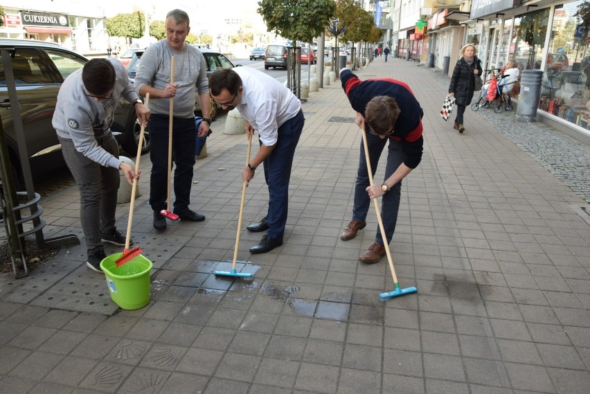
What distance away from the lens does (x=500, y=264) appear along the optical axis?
4.01 metres

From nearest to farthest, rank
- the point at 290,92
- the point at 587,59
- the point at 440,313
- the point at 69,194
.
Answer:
the point at 440,313, the point at 290,92, the point at 69,194, the point at 587,59

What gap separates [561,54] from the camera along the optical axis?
36.2 feet

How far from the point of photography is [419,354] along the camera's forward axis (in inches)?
113

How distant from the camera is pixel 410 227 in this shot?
4.80 m

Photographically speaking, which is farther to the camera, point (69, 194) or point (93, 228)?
point (69, 194)

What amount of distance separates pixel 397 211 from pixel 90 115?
8.35 ft

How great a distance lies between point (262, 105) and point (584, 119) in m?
8.53

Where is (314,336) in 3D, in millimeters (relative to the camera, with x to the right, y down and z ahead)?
(129, 908, 3029)

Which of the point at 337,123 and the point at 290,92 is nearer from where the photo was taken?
the point at 290,92

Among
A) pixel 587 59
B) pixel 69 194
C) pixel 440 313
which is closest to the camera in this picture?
pixel 440 313

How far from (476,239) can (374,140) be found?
4.83 ft

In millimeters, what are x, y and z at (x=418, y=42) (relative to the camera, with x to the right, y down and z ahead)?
(13246, -16548, 49781)

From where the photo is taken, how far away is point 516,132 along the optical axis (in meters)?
10.1

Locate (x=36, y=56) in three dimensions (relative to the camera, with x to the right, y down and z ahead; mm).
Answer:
(-3140, -1707, 5641)

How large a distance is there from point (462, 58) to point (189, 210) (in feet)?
23.1

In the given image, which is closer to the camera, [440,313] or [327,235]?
[440,313]

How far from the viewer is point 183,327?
3.12 metres

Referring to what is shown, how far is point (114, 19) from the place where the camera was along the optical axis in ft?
164

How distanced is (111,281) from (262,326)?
1094mm

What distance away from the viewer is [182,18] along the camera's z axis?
4.23 m

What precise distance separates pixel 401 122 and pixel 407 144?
0.64 feet

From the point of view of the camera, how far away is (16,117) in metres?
3.72
